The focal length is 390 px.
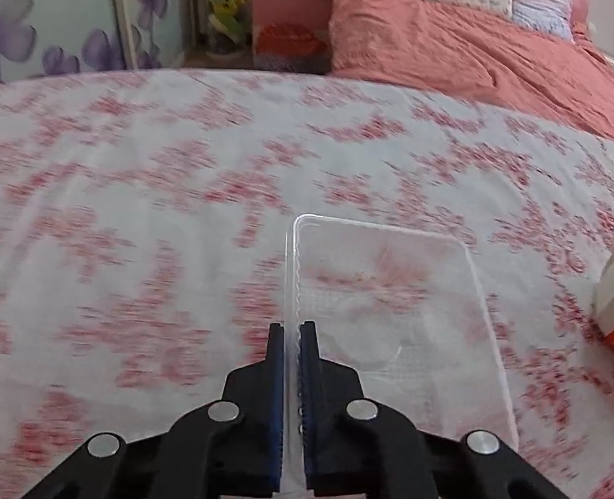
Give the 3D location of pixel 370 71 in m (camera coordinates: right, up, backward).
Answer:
(0.171, 0.468, -0.942)

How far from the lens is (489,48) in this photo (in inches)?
47.85

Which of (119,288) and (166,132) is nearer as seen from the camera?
(119,288)

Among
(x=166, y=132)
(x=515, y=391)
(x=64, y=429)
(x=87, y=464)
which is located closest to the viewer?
(x=87, y=464)

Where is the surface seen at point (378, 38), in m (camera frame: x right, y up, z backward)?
(0.236, 0.682, -1.115)

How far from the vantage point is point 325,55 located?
167.6 cm

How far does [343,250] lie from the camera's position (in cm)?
17.6

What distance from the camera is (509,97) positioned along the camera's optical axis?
3.076 feet

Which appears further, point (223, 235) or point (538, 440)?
point (223, 235)

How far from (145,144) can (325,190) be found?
0.125m

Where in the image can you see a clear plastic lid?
(396,308)

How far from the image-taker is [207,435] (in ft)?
0.224

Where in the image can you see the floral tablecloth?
(44,239)

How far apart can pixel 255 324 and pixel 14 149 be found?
9.45 inches

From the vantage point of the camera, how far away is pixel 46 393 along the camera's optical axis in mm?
127

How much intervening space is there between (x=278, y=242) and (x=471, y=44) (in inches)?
56.16

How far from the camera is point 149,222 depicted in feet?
0.628

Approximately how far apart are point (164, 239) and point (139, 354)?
0.206 feet

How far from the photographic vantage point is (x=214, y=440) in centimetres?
6.9
